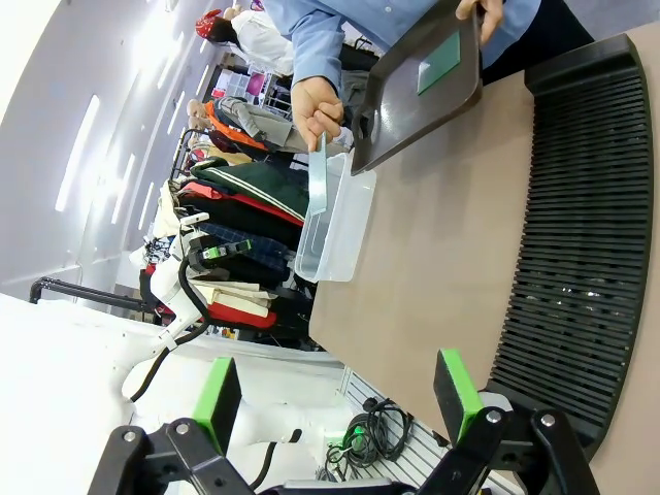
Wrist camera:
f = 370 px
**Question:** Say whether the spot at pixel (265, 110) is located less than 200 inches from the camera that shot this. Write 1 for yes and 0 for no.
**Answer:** 1

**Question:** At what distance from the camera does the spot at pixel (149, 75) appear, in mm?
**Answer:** About 4595 millimeters.

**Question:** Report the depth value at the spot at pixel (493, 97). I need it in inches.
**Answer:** About 22.2 inches.

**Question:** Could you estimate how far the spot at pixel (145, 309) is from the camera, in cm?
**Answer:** About 204.4 centimeters.

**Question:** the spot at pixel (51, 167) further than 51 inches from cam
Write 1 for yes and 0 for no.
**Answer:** 1

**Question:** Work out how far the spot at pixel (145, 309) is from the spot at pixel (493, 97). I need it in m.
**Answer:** About 2.125 meters.

